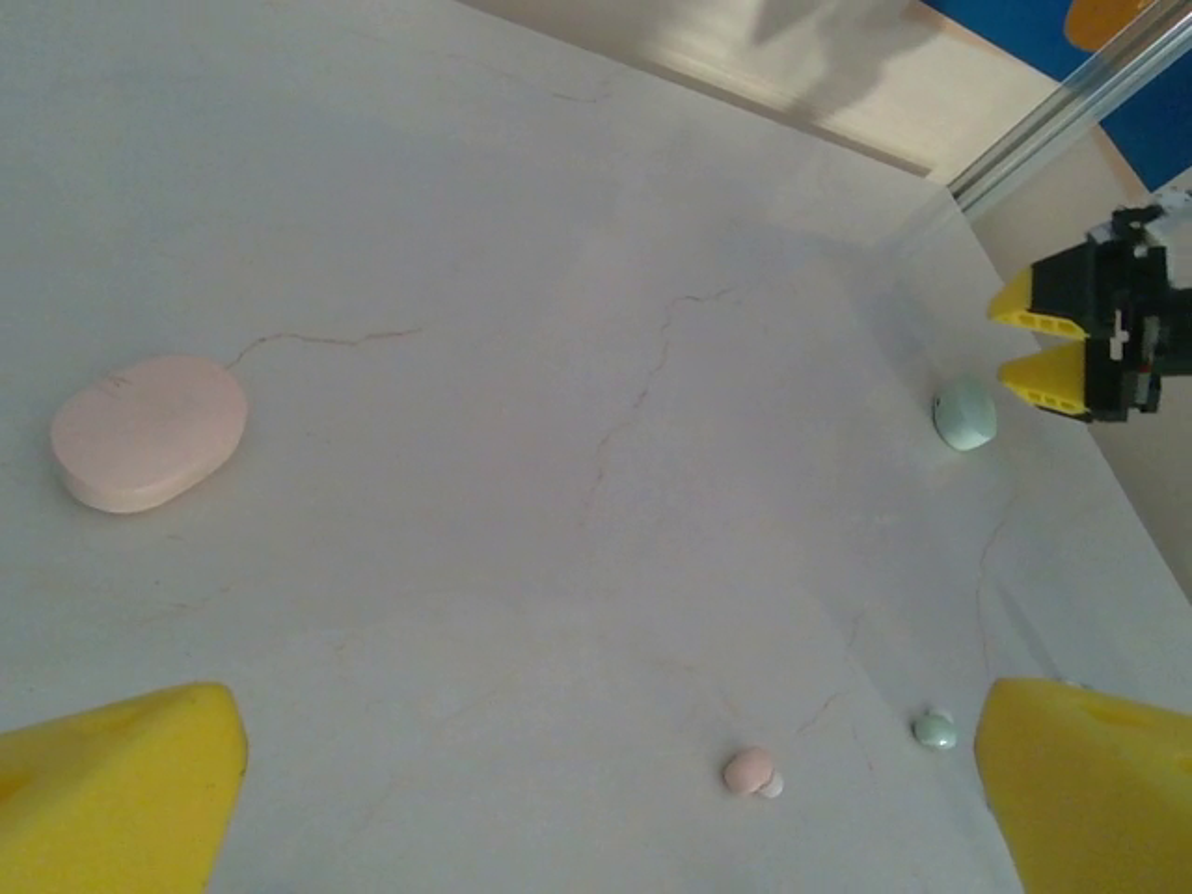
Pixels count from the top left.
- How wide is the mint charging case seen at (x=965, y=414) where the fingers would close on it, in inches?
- about 1.9 in
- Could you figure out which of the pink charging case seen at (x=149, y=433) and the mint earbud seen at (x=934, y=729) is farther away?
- the mint earbud
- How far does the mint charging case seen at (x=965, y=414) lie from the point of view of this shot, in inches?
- about 20.4 in
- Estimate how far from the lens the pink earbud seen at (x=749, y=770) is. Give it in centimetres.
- about 30.0 cm
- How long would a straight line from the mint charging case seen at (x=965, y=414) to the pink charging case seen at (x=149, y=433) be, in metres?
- about 0.497 m
